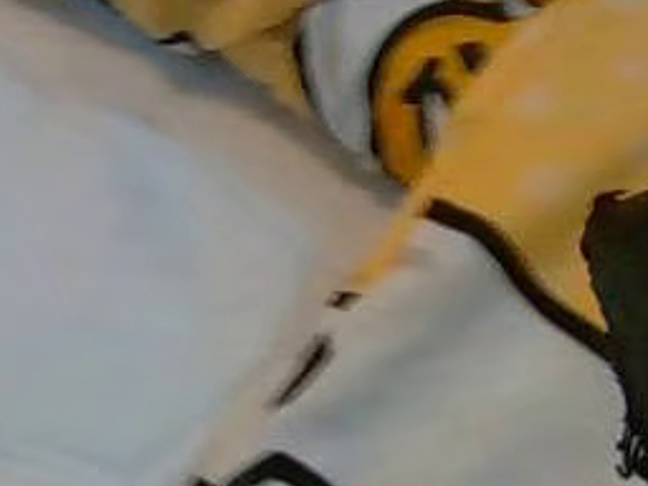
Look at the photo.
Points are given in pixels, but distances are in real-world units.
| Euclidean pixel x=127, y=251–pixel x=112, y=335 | 28 millimetres |
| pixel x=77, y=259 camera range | 294 millimetres |
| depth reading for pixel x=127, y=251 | 297 millimetres |
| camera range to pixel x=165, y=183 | 313 millimetres |
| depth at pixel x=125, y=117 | 328 millimetres |
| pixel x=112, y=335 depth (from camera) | 279 millimetres |
